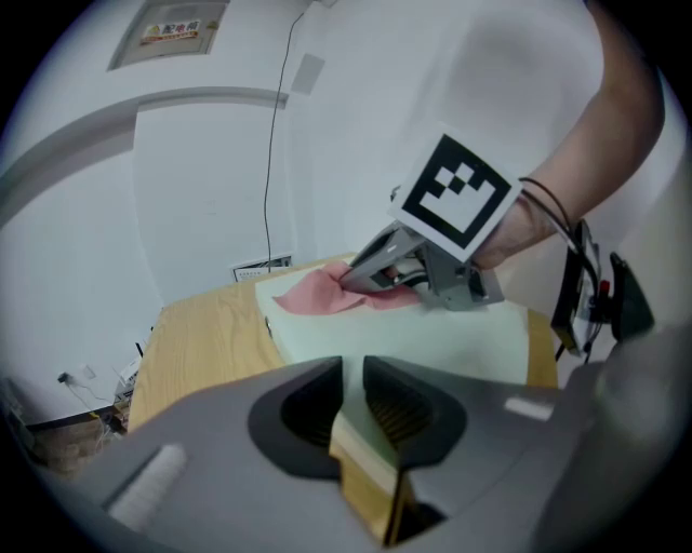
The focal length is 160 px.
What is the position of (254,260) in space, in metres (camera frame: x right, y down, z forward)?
(-0.433, -0.075, 0.699)

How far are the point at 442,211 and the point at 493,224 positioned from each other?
35mm

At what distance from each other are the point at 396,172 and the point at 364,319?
0.42m

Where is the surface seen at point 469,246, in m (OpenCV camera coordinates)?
(0.081, -0.020, 0.092)

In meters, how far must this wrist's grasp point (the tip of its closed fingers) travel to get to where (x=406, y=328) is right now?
0.06

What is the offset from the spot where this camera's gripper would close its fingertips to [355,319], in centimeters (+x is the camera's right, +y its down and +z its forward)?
(-0.1, -1.1, 4.9)

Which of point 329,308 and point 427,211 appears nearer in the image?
point 427,211

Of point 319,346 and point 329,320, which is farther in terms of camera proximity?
point 329,320

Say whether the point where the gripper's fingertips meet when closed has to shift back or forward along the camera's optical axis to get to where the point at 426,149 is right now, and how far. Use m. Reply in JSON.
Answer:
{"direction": "back", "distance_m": 0.038}

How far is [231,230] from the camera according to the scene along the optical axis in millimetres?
598

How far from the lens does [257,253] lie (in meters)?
0.70

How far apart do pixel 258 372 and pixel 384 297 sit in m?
0.17

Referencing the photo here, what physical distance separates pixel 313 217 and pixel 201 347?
0.72 m

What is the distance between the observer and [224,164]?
486 millimetres

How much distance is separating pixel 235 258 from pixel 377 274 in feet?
2.37

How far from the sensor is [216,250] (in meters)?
0.58

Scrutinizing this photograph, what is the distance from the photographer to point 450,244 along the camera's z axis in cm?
9.6

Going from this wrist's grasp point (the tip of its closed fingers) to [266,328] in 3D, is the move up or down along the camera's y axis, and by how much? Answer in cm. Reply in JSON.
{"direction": "down", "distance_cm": 2.7}

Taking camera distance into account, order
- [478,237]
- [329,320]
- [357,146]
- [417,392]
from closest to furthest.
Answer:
[417,392] < [478,237] < [329,320] < [357,146]

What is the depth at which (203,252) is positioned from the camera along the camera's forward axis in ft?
1.79

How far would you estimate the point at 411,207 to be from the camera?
0.307ft

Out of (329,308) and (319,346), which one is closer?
(319,346)

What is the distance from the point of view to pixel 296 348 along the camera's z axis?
5.31 inches

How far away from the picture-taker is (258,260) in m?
0.71

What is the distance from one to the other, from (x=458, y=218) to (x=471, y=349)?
12.9 centimetres

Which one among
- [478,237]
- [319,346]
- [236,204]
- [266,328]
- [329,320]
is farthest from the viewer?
[236,204]

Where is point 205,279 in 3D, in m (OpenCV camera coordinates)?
(-0.614, 0.010, 0.579)
